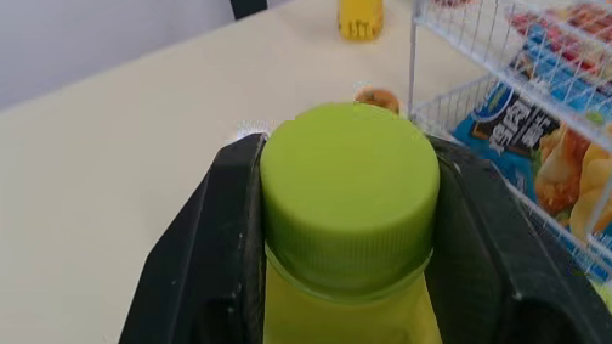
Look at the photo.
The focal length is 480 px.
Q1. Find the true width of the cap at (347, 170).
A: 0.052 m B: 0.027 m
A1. B

